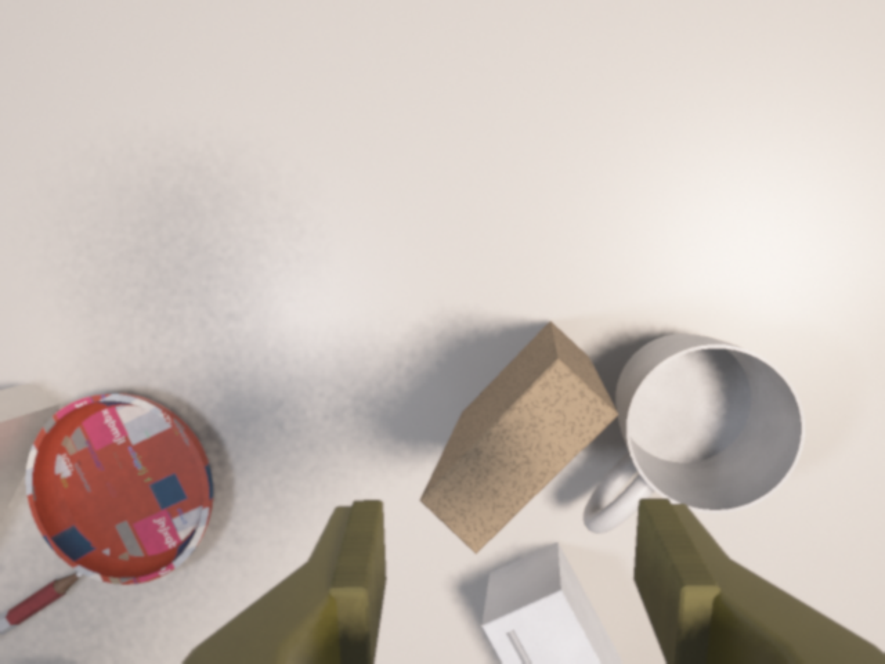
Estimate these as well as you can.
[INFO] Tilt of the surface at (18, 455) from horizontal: 90°
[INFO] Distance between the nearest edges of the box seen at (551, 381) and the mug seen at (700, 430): 17mm
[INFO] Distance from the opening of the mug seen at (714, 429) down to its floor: 64mm
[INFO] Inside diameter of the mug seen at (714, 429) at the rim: 69mm
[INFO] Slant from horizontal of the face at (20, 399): 90°
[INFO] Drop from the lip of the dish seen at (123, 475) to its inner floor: 16mm
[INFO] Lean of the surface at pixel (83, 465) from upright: 90°
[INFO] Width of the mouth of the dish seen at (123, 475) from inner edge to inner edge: 99mm
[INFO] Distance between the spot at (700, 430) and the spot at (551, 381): 166mm
